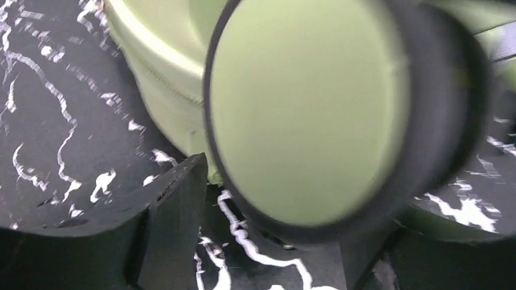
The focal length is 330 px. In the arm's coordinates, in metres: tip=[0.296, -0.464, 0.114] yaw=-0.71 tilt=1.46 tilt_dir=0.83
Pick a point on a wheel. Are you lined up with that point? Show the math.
Wheel: at (306, 96)
Where the gripper would land if lowered vertically: (241, 229)
Gap right in the picture: about -0.012 m (measured parallel to the ground, though from here the point appears right of the landing spot)
Gap up in the picture: about -0.032 m (measured parallel to the ground, though from here the point appears above the landing spot)
Picture right, in the arm's axes = (cos(yaw), sin(yaw)) = (cos(-0.71), sin(-0.71)) = (0.758, -0.652)
Picture up, in the arm's axes = (-sin(yaw), cos(yaw)) = (0.652, 0.758)
Move = gap right * picture right + gap up * picture up = -0.012 * (0.758, -0.652) + (-0.032) * (0.652, 0.758) = (-0.030, -0.016) m
Target = tip + move = (0.296, -0.464) + (-0.030, -0.016) = (0.266, -0.480) m
Distance to move = sqrt((-0.030)^2 + (-0.016)^2) = 0.034 m
Lined up (within 0.02 m)? 0.034 >= 0.02, so no
